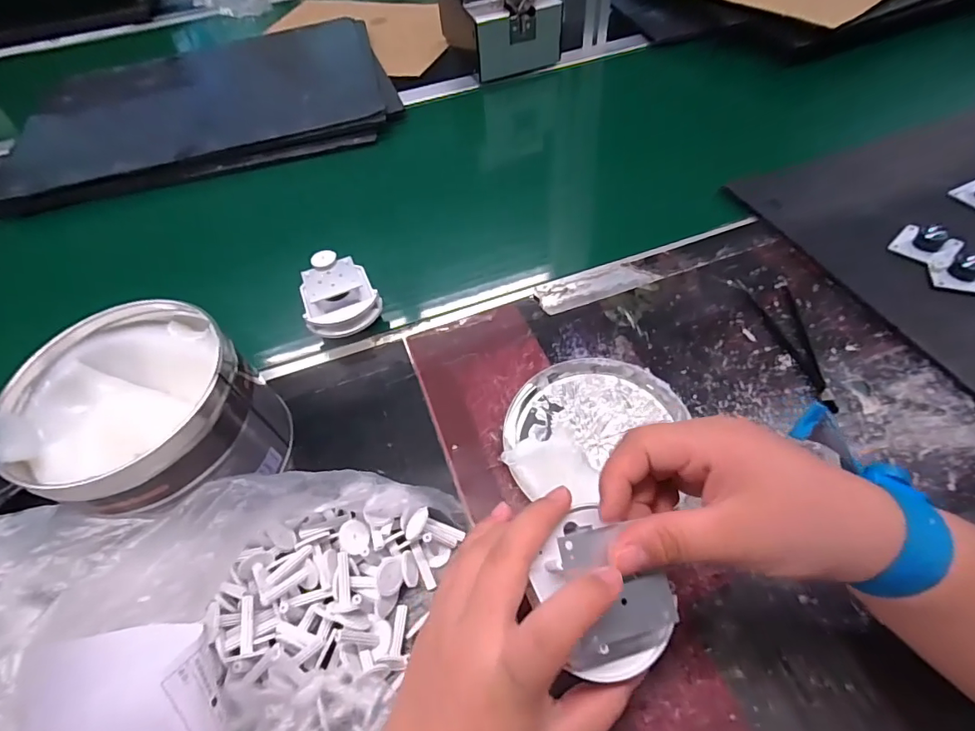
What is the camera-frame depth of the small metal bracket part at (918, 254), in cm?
40.6
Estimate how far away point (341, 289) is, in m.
0.393
